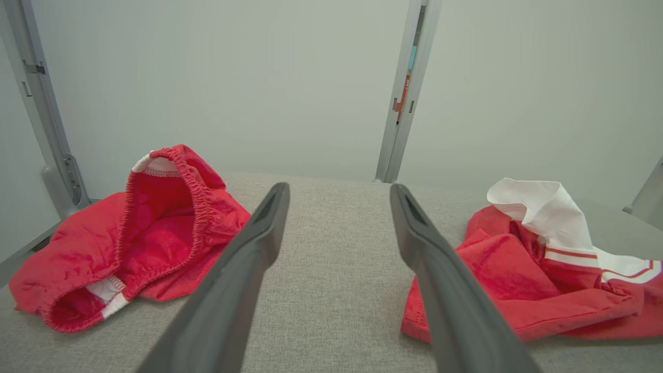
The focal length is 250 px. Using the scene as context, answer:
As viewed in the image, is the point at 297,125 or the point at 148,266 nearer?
the point at 148,266

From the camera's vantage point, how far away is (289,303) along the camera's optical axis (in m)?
0.242

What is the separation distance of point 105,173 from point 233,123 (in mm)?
476

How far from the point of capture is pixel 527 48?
0.687 meters

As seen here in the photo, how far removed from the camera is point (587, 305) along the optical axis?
215mm

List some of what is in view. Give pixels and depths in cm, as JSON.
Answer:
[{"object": "garment", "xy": [518, 289], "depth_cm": 25.1}]

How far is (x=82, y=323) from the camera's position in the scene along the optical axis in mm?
196

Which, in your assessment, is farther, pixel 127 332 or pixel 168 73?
pixel 168 73

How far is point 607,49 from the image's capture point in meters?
0.692

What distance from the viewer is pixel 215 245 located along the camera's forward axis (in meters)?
0.273

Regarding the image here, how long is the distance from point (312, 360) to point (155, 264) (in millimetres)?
172

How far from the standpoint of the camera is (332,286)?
0.263 m

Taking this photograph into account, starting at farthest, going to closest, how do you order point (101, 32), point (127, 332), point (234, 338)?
point (101, 32), point (127, 332), point (234, 338)

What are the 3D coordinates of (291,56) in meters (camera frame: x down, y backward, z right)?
(-0.332, -0.682, -0.107)

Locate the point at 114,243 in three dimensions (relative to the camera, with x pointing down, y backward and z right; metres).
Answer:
(0.062, -0.238, -0.210)

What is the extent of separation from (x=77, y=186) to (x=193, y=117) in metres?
0.487

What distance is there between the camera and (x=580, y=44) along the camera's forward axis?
26.99 inches

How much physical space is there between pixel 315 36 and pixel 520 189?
1.954ft
